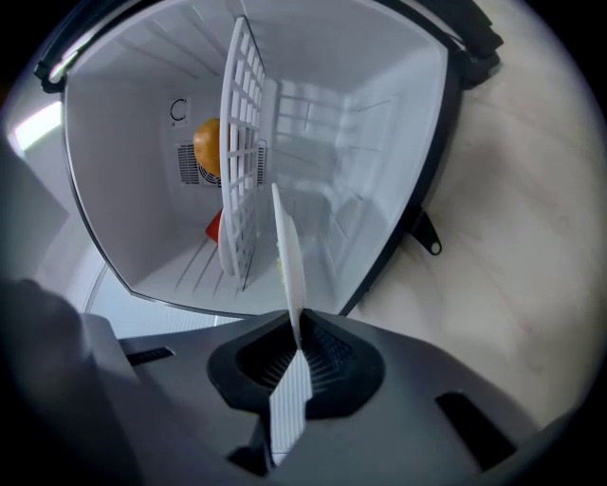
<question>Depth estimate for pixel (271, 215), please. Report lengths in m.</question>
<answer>0.343</answer>
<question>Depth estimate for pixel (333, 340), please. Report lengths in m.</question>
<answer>0.068</answer>
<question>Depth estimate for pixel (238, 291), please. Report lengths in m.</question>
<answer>0.241</answer>
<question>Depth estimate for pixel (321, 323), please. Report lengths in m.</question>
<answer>0.082</answer>
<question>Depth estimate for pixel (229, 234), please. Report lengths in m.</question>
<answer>0.167</answer>
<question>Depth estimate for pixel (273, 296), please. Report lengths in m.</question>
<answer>0.248</answer>
